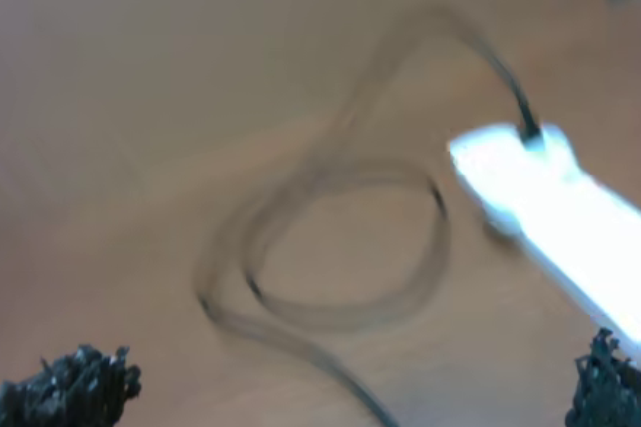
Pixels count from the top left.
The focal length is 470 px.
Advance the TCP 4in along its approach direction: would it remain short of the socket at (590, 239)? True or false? true
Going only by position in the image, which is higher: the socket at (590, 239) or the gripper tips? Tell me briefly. The socket at (590, 239) is higher in the image.
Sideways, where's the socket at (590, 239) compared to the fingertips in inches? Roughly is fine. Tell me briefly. The lateral move that lines the hand up with the socket at (590, 239) is 6in right.
